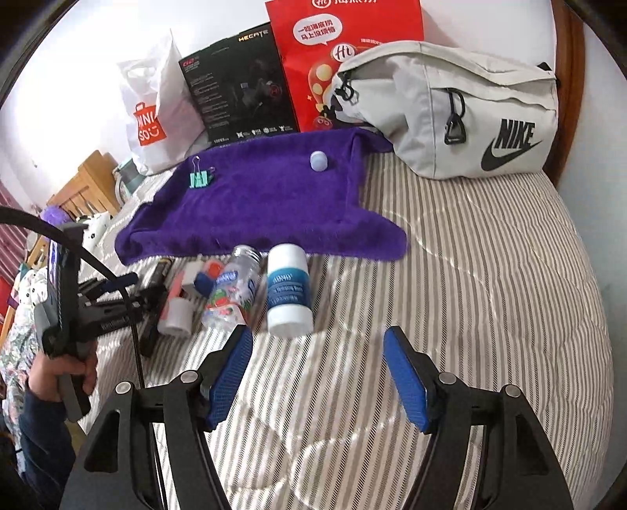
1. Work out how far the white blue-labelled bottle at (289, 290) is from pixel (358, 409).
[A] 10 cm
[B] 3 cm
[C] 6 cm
[A] 10 cm
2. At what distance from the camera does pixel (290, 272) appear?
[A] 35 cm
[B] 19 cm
[B] 19 cm
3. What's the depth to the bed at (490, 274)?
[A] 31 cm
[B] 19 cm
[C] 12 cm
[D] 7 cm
[B] 19 cm
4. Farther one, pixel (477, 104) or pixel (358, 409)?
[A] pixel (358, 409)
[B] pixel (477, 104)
[B] pixel (477, 104)
